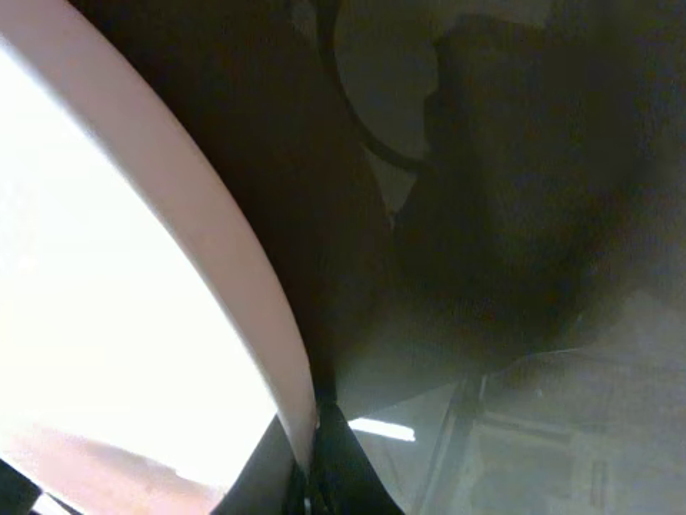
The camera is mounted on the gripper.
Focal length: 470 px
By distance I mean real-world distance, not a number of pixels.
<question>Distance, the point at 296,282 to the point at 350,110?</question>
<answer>0.036 m</answer>
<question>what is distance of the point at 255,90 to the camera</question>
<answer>0.068 m</answer>
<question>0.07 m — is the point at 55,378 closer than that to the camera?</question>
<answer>no</answer>
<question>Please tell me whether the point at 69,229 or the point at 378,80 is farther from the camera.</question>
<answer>the point at 69,229</answer>
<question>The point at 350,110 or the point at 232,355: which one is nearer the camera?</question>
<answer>the point at 350,110</answer>
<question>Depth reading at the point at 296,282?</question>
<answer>0.088 m</answer>
